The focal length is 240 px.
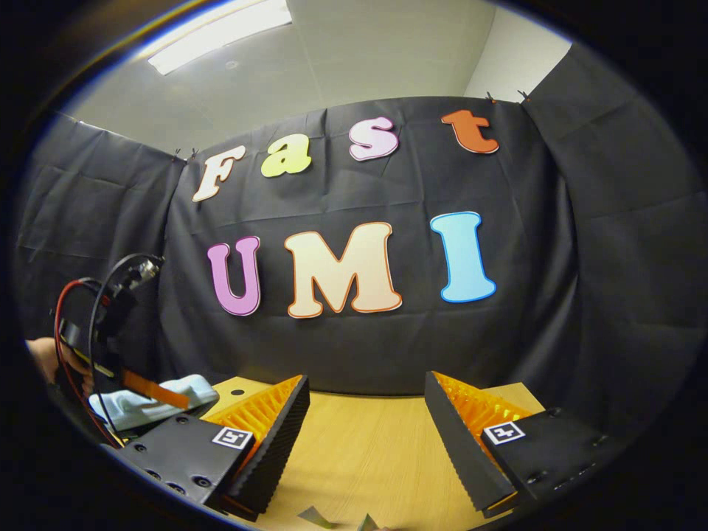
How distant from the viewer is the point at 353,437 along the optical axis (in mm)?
451

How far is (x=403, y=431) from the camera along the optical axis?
0.458 m

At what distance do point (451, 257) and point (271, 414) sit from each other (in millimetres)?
681

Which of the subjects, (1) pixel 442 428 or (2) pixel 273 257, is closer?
(1) pixel 442 428

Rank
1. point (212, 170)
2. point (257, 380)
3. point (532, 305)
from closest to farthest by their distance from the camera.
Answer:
point (532, 305)
point (257, 380)
point (212, 170)

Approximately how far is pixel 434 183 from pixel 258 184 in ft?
2.227

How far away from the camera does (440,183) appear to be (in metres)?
0.714

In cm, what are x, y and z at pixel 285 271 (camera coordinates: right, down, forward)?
(-23.0, 2.0, 76.1)

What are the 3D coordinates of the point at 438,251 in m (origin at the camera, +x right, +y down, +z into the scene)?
(0.257, -0.048, 0.684)

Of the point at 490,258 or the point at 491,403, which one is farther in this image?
the point at 490,258

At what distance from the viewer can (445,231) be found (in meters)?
0.688

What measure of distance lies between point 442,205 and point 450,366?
58.8cm

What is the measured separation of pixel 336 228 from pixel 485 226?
1.588 ft

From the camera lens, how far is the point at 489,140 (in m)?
0.685

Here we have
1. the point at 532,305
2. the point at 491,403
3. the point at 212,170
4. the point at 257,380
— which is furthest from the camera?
the point at 212,170

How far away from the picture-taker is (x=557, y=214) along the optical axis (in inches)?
22.60

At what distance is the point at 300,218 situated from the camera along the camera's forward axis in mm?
783

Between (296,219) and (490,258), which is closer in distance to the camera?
(490,258)

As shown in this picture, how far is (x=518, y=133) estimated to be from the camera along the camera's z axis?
63.2 centimetres

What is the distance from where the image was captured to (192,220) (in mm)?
910

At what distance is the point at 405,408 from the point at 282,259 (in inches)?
26.43

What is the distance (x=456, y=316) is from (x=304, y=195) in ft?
2.251

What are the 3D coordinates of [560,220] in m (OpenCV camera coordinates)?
(0.709, -0.184, 0.567)
